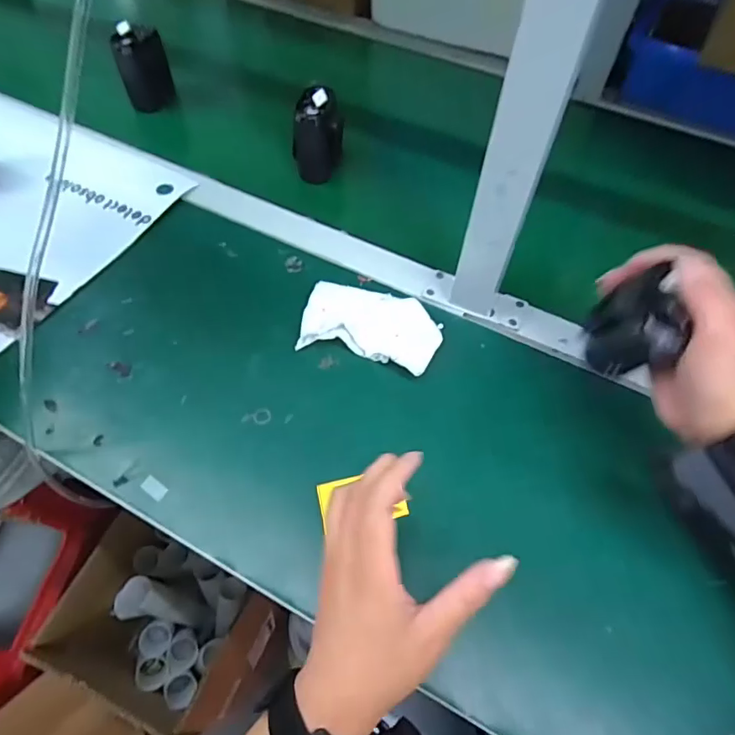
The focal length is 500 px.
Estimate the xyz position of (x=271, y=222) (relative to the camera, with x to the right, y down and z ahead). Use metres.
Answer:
(-0.103, -0.156, 0.536)

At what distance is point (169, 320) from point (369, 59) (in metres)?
0.606

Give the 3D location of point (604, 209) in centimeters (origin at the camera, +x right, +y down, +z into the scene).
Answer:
(29.7, -19.8, 62.3)

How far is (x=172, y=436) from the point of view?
0.410 meters

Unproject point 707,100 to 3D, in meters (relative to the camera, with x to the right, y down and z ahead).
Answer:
(0.423, -0.332, 0.620)

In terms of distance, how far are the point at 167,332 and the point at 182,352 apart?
1.13 inches

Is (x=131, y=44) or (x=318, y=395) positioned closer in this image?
(x=318, y=395)

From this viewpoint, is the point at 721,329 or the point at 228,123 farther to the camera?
the point at 228,123

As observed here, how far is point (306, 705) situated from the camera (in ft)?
0.880

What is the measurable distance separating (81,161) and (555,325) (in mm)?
560

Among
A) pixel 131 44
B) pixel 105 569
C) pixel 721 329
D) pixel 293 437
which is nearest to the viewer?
pixel 721 329

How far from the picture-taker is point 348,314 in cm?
46.4

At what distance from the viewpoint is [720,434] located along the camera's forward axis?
32.2 centimetres

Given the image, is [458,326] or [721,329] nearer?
[721,329]

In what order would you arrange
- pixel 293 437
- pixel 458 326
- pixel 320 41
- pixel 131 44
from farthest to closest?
pixel 320 41, pixel 131 44, pixel 458 326, pixel 293 437

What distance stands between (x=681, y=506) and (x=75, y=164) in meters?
0.679

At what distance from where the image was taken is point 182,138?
0.702m

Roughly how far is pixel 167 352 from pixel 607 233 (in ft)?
1.691

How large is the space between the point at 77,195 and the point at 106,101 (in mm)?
505

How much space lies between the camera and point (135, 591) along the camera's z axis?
2.520ft

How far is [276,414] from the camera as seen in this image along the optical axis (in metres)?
0.421

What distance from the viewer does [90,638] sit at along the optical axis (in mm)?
778

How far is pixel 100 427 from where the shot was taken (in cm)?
41.1
